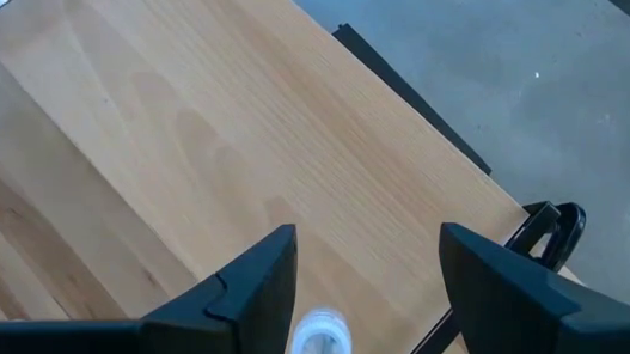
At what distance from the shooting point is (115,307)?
411 mm

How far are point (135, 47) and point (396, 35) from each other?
1.203 metres

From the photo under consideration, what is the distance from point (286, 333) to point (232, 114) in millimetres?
223

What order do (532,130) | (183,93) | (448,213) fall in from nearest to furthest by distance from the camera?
(448,213), (183,93), (532,130)

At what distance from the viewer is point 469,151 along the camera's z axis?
4.128 feet

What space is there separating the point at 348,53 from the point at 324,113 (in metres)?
0.053

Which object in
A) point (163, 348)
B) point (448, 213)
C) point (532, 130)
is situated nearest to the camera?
point (163, 348)

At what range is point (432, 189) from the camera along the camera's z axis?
27.5 cm

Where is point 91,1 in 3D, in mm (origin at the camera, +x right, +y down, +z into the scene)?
(-178, -140, 314)

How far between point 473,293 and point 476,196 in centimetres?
20.6

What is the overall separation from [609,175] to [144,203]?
145.0 centimetres

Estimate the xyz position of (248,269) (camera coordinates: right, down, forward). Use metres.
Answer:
(-0.013, 0.018, 0.077)

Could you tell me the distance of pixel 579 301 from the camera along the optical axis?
2.41 inches

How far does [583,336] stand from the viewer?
5.2cm

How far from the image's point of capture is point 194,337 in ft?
0.150

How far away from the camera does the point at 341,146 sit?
0.931 feet

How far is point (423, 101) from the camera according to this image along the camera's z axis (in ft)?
4.274

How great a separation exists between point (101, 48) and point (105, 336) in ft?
1.076

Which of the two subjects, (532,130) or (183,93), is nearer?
(183,93)

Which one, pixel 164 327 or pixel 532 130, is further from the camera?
pixel 532 130

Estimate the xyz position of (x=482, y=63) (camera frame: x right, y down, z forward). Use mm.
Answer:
(591, -398, 1321)

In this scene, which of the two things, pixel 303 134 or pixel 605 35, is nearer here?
pixel 303 134

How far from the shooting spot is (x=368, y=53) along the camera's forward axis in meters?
1.333
